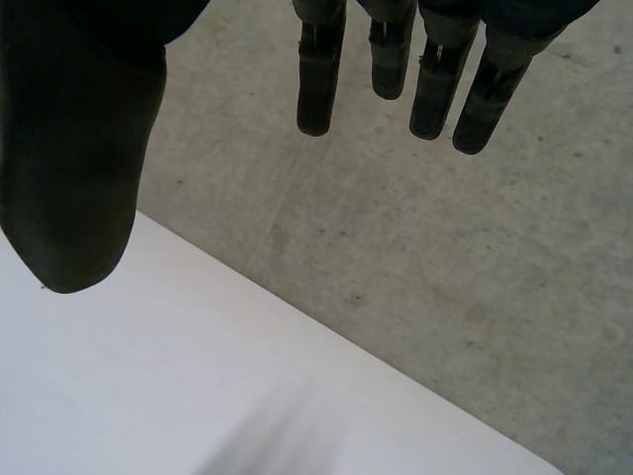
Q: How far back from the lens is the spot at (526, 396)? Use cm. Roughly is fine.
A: 62
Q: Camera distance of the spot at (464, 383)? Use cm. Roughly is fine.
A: 65
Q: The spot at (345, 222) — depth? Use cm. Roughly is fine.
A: 69
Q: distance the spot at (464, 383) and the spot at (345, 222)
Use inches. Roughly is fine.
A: 13
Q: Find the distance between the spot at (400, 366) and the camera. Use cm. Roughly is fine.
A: 68
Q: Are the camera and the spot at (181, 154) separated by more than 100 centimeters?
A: nope
